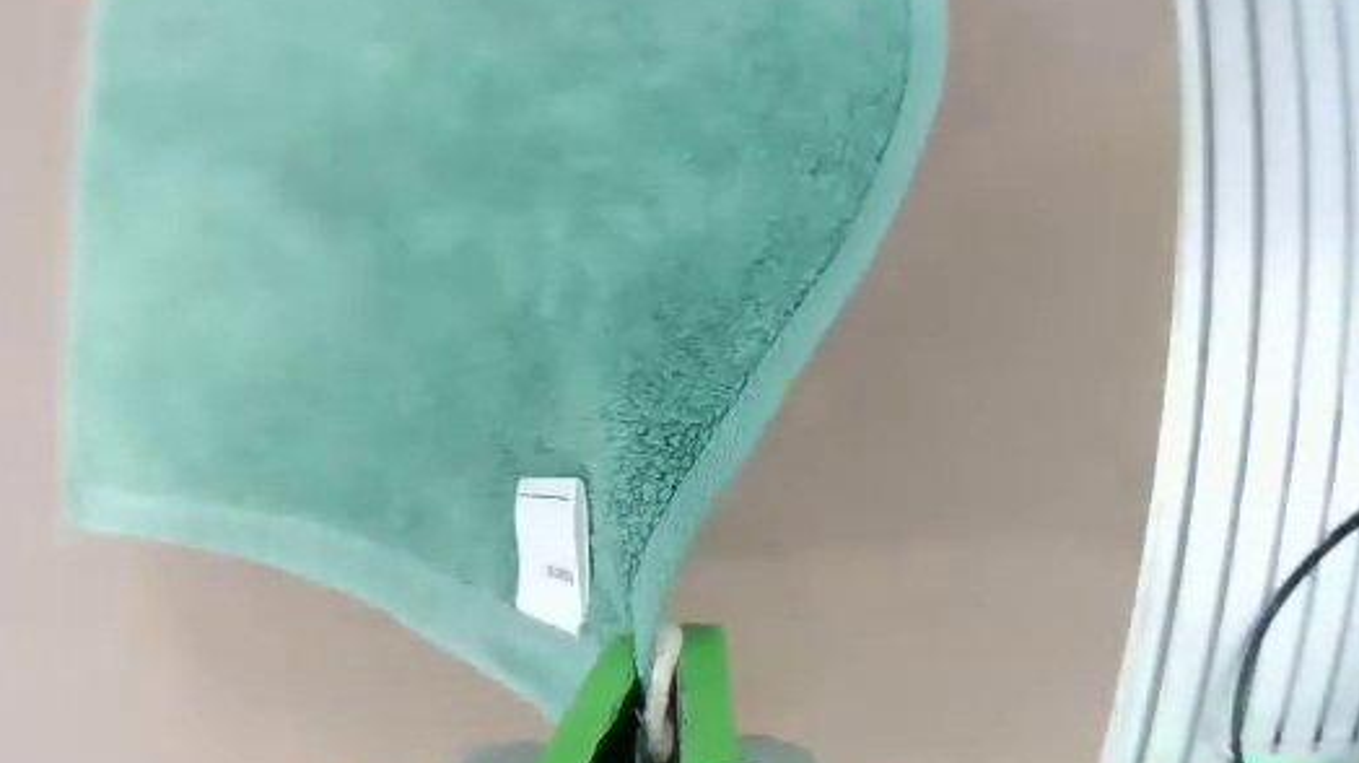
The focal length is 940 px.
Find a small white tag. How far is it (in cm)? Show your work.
Pixel: (551, 512)
Edge pixels: (550, 477), (554, 623)
Size in the image = √((554 - 550)² + (623 - 477)²) = 146 px
Physical size ≈ 4.9 cm
Depth = focal length · physical size / size in the image = 940 · 4.9 / 146 = 31.5 cm
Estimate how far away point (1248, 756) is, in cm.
42.9
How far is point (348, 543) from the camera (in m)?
0.317
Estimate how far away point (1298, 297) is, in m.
0.397
